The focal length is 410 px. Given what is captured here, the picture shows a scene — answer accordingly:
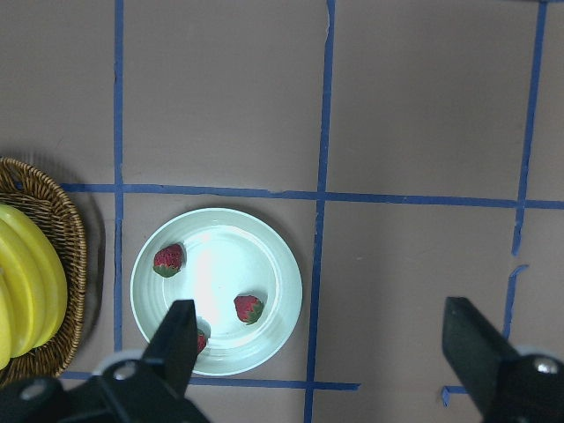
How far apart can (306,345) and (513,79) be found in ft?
1.290

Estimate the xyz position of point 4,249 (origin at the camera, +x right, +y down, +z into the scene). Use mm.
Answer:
(-280, 39, 404)

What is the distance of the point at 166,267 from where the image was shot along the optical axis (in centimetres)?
45.5

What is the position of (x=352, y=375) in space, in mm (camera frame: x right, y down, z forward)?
(79, 205, 508)

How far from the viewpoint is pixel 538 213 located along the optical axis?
0.486 metres

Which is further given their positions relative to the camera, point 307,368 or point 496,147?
point 307,368

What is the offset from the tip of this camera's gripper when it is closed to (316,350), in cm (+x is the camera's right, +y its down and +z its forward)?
(2.2, 13.3, 34.5)

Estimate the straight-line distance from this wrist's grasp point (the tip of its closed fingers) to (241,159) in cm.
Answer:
33.6

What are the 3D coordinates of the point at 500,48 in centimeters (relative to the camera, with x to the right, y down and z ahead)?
(23.7, -18.1, 46.2)

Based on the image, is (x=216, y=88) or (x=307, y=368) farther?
(x=307, y=368)

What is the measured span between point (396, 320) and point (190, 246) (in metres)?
0.262

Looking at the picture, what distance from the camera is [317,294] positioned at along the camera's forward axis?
0.496 meters

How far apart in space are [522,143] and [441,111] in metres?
0.102

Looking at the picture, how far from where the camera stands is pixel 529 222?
48.7cm

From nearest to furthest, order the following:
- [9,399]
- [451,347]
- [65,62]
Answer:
[9,399], [451,347], [65,62]

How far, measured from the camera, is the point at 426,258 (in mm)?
491

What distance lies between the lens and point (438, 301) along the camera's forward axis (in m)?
0.498

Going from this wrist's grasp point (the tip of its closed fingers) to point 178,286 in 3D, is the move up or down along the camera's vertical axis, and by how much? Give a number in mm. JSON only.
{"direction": "down", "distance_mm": 52}

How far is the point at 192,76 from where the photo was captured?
463 millimetres

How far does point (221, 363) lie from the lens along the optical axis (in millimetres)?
484

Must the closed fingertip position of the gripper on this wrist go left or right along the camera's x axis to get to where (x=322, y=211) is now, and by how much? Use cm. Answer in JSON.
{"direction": "right", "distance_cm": 2.7}

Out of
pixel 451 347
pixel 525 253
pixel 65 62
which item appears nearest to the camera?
pixel 451 347

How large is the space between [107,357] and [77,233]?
160 mm

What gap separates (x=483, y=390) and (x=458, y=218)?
1.314 feet

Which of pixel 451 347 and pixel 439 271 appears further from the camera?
pixel 439 271

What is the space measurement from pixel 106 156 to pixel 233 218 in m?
0.162

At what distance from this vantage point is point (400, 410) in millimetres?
514
